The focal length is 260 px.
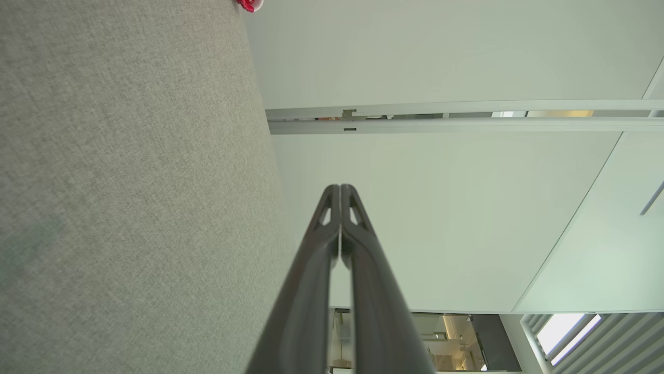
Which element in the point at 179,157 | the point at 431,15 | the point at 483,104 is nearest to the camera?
the point at 179,157

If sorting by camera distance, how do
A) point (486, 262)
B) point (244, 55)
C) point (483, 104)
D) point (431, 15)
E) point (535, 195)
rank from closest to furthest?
point (244, 55) < point (431, 15) < point (483, 104) < point (535, 195) < point (486, 262)

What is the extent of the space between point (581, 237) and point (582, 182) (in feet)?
0.835

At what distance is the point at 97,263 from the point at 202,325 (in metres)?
0.119

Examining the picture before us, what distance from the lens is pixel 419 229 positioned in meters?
0.890

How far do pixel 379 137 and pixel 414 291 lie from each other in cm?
74.6

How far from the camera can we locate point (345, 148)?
2.442ft

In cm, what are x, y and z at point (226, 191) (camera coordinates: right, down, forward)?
(-11.1, 1.3, 26.2)

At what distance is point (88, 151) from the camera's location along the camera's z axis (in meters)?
0.132

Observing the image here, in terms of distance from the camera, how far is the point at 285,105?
0.687m

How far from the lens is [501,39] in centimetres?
56.9

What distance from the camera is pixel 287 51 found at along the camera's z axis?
0.612 metres

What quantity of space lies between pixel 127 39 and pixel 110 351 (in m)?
0.193

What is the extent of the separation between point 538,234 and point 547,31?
656 mm

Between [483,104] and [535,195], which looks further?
[535,195]

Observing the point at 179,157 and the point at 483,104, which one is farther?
the point at 483,104

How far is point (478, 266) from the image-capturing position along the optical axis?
0.967m

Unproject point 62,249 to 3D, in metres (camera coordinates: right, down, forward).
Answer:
(-0.136, 0.036, 0.120)

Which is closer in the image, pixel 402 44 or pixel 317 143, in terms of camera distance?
pixel 402 44

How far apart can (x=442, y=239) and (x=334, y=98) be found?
0.628 meters

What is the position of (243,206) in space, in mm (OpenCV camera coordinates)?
(-106, 33, 298)

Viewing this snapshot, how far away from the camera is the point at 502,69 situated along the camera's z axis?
23.67 inches

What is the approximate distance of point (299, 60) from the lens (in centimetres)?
62.0
